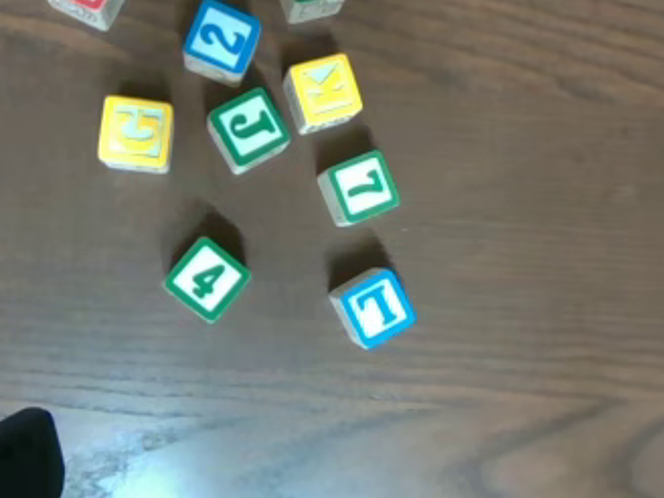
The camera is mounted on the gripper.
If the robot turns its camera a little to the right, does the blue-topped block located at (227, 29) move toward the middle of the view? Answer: no
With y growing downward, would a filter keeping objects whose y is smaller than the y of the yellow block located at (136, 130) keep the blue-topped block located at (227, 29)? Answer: yes
